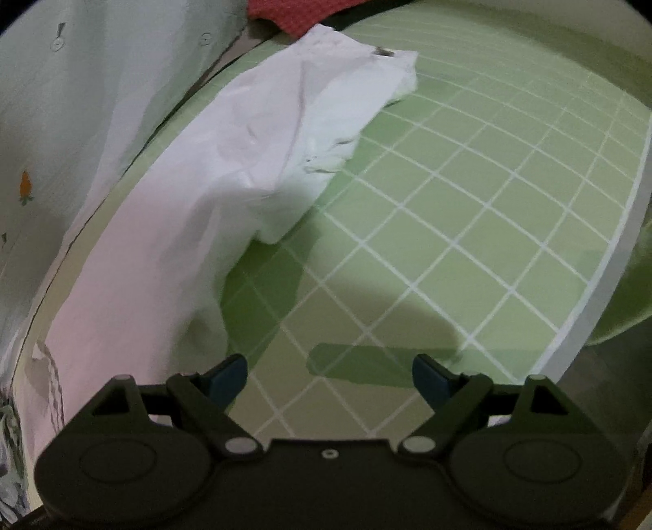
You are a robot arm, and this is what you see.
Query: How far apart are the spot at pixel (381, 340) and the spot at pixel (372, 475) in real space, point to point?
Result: It comes to 5.2 inches.
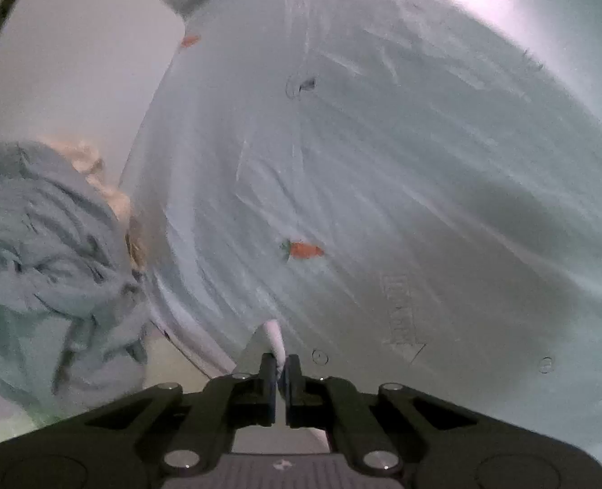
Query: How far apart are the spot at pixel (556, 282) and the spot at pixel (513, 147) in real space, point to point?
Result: It comes to 7.1 inches.
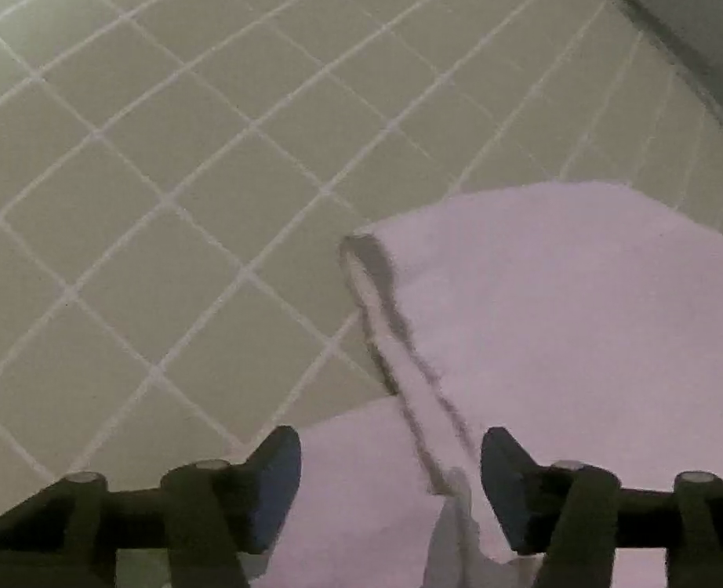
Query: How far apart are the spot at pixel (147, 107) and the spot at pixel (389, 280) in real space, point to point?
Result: It comes to 4.5 inches.
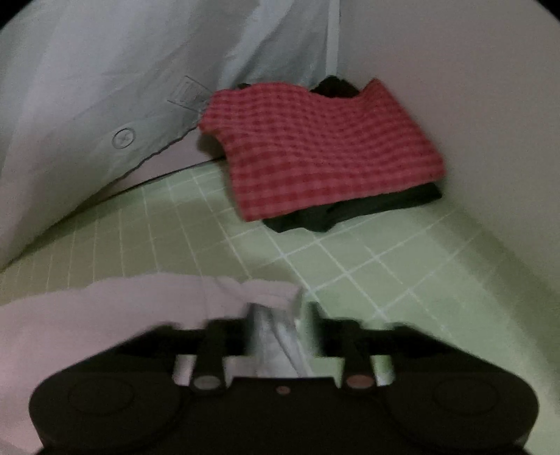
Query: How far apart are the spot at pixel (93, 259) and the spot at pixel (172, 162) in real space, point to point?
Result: It comes to 7.4 inches.
